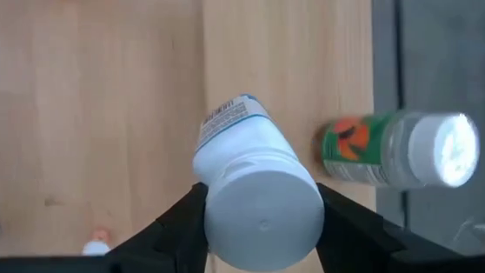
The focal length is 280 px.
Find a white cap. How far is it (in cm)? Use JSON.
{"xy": [443, 143], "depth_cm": 17.7}
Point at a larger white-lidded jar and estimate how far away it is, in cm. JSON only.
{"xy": [263, 203], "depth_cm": 8.4}
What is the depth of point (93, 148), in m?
0.33
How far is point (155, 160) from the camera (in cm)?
36.1
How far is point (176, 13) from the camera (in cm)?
37.0
